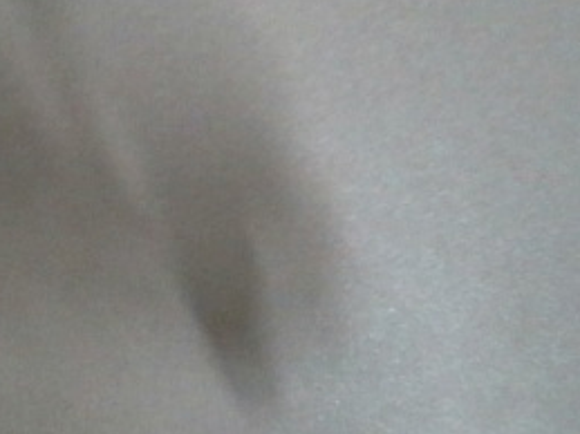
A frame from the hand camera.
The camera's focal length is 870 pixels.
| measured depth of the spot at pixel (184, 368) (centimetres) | 18.1 |
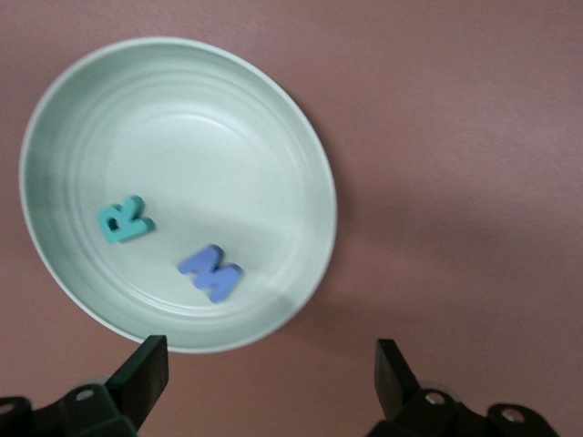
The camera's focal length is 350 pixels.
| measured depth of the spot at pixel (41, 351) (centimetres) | 28.9 |
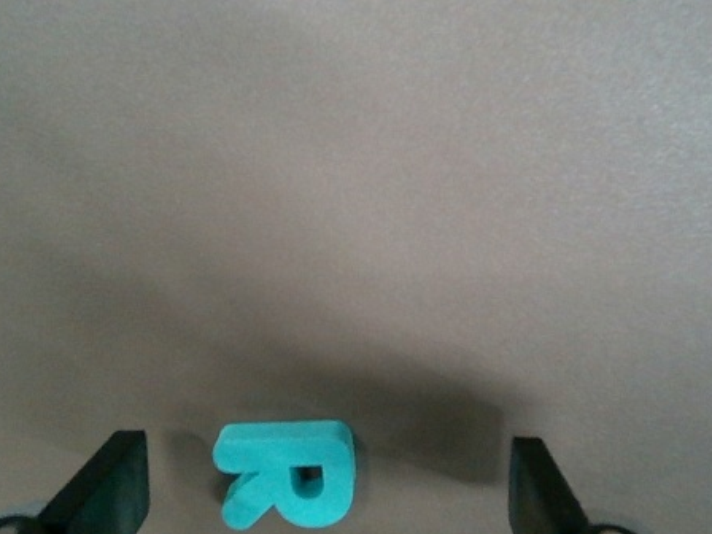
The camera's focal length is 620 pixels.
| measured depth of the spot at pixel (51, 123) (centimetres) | 14.1 |
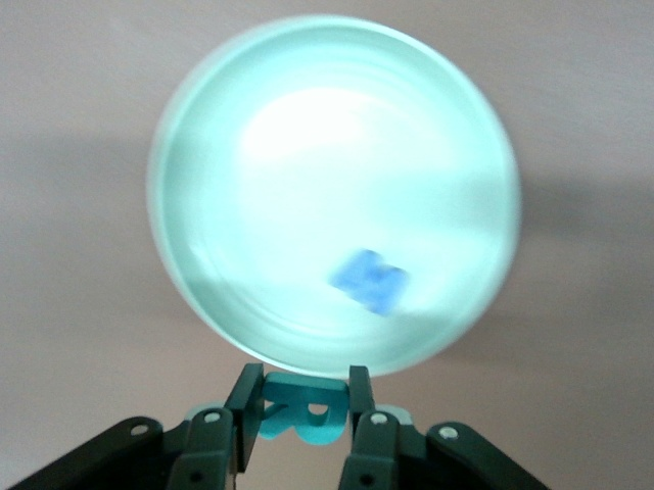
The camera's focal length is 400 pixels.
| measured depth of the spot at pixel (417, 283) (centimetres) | 24.2 |
